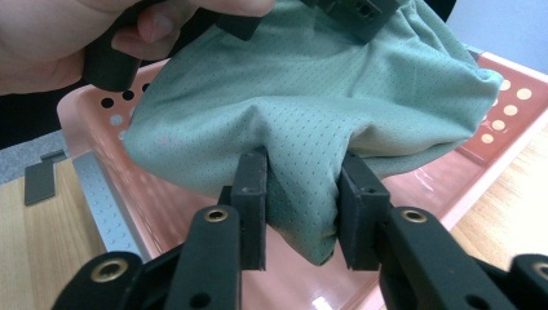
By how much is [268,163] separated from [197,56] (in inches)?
2.58

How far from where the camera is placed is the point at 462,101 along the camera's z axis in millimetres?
120

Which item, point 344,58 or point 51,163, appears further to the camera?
point 51,163

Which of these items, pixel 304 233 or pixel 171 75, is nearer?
pixel 304 233

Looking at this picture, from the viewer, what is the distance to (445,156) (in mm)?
260

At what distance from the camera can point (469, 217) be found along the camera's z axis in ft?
0.719

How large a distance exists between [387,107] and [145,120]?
9.7 cm

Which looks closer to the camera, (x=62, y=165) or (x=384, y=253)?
(x=384, y=253)

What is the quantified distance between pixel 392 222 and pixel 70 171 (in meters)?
0.274

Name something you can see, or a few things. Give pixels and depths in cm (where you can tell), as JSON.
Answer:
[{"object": "garment", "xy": [310, 116], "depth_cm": 9.1}, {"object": "basket", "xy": [97, 129]}]

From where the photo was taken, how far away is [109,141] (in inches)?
8.40

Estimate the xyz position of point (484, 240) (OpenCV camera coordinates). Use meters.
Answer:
(0.156, 0.064, 0.206)

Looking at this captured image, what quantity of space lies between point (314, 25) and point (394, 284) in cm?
12.1

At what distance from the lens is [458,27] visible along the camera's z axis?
1533mm

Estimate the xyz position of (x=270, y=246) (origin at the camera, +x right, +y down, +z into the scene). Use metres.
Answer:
(-0.002, 0.064, 0.196)

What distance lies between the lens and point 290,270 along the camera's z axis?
0.608ft

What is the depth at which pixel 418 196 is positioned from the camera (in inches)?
8.97

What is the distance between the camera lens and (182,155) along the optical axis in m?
0.103
